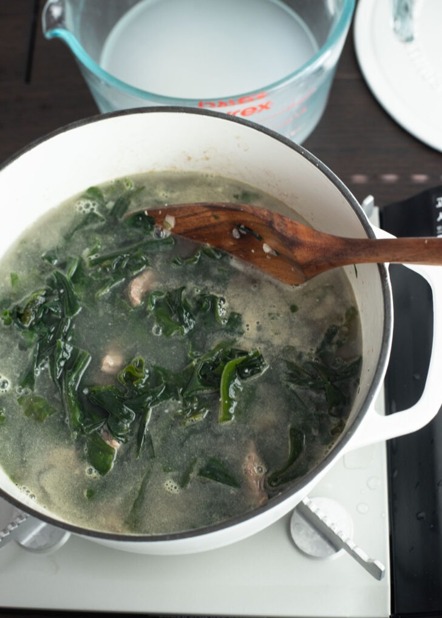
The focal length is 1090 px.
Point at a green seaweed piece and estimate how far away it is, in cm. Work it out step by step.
Pixel: (290, 461)
Opposite edges: (274, 489), (302, 430)
Apparent size = sqrt((302 - 274)**2 + (489 - 430)**2) = 65 px
Physical size ~ 3.8 cm
Distance = focal length * physical size / apparent size = 1090 * 3.8 / 65 = 63.7 cm
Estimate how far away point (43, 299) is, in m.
0.694
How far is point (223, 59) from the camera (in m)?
0.775
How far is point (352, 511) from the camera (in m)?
0.670
